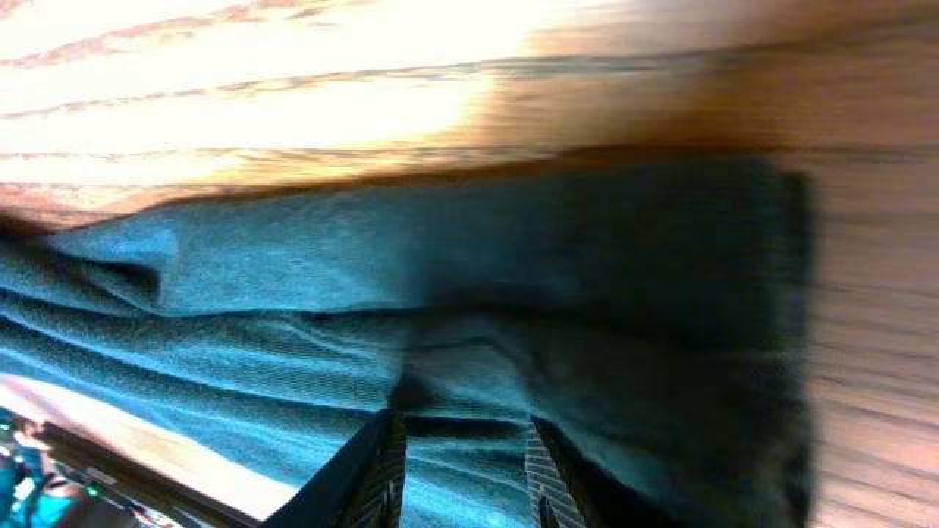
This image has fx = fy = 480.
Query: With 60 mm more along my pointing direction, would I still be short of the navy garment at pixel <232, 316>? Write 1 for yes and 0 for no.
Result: 0
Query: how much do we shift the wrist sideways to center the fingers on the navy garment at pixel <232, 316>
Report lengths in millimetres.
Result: left 55 mm
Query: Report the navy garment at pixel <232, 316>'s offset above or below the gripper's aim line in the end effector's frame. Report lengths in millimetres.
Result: up 13 mm
